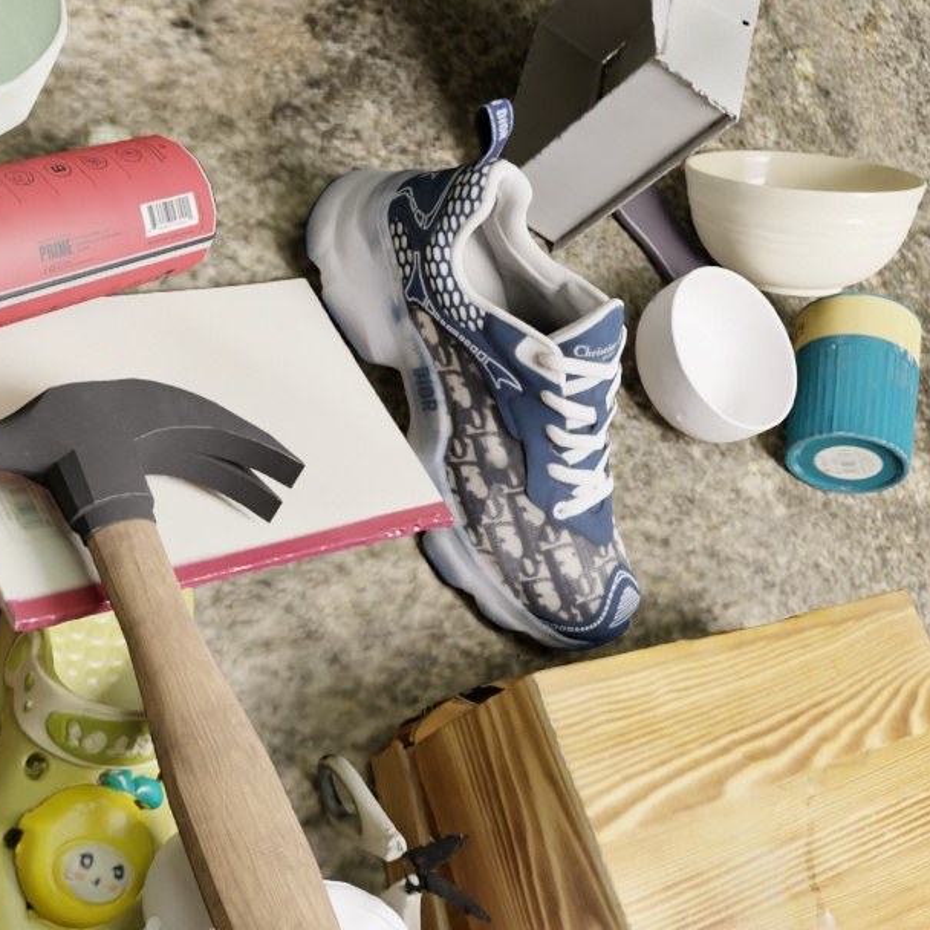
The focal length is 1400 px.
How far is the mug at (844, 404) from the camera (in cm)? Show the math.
Edge pixels: (861, 291), (844, 492)
Real size parallel to the image plane ≈ 13.1 cm
Size in the image = sqrt((861 - 844)^2 + (492 - 291)^2) = 202 px
Distance = focal length * real size / size in the image = 1400 * 13.1 / 202 = 90.8 cm
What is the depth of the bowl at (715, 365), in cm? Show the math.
Edge pixels: (715, 265), (715, 442)
Real size parallel to the image plane ≈ 10.6 cm
Size in the image = 442 - 265 = 177 px
Distance = focal length * real size / size in the image = 1400 * 10.6 / 177 = 83.8 cm
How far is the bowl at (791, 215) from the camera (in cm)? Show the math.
Edge pixels: (684, 174), (925, 194)
Real size parallel to the image plane ≈ 15.4 cm
Size in the image = sqrt((925 - 684)^2 + (194 - 174)^2) = 242 px
Distance = focal length * real size / size in the image = 1400 * 15.4 / 242 = 89.1 cm
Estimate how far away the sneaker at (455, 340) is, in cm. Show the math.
Edge pixels: (420, 169), (608, 642)
Real size parallel to the image plane ≈ 24.7 cm
Size in the image = sqrt((608 - 420)^2 + (642 - 169)^2) = 509 px
Distance = focal length * real size / size in the image = 1400 * 24.7 / 509 = 67.9 cm
